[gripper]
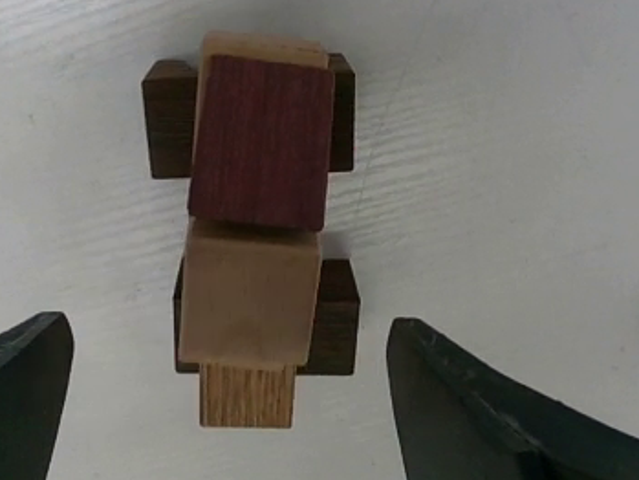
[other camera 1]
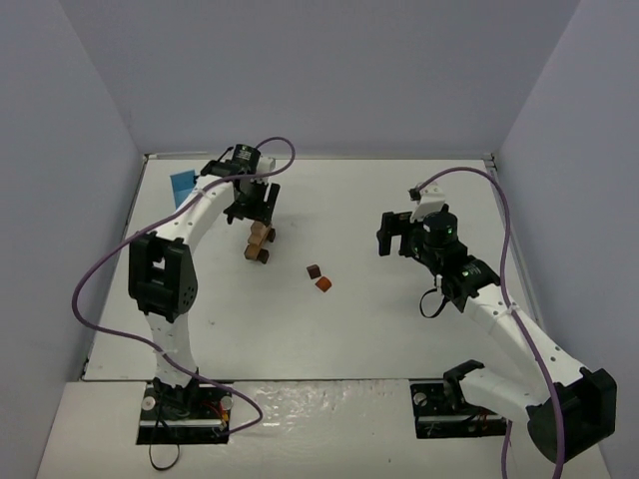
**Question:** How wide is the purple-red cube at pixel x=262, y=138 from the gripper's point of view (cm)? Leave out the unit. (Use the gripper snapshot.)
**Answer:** 2.9

